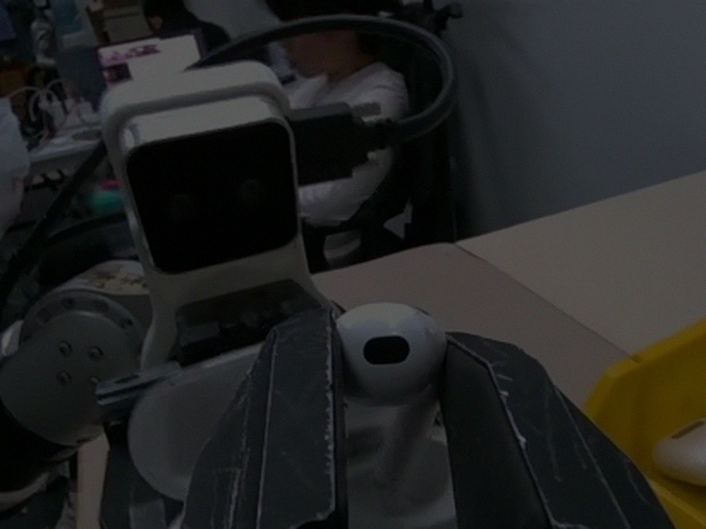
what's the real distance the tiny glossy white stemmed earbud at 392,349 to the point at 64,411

about 214 mm

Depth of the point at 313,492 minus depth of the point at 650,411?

about -302 mm

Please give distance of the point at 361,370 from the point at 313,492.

about 33 mm

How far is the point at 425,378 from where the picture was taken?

about 94 mm

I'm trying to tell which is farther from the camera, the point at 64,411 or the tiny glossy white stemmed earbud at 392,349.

the point at 64,411

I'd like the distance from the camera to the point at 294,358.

about 80 mm

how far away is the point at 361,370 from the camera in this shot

about 92 mm

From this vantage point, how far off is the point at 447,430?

about 93 mm

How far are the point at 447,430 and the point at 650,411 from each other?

about 311 mm

